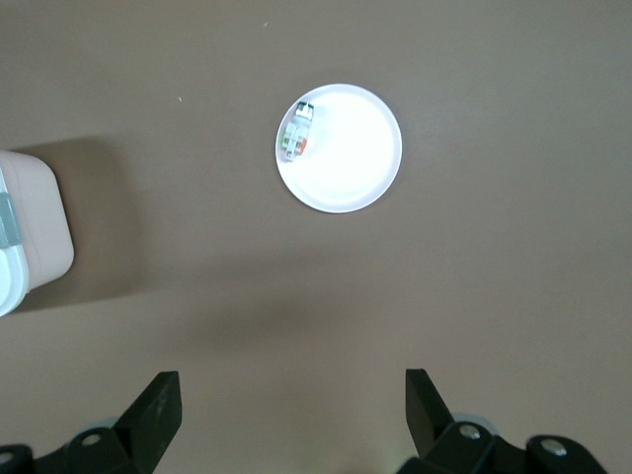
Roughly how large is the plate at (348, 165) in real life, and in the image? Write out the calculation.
True size ≈ 18.8 cm
Edges: (338, 84), (338, 212)
Size in the image = 212 - 84 = 128 px
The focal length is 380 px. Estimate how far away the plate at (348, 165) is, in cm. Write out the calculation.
Distance from the camera = focal length · true size / size in the image = 380 · 18.8 / 128 = 55.8 cm
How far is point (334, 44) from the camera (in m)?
0.559
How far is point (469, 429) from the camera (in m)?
0.104
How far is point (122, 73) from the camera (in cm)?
57.6
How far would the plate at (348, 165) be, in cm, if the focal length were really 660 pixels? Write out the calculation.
Distance from the camera = focal length · true size / size in the image = 660 · 18.8 / 128 = 96.9 cm
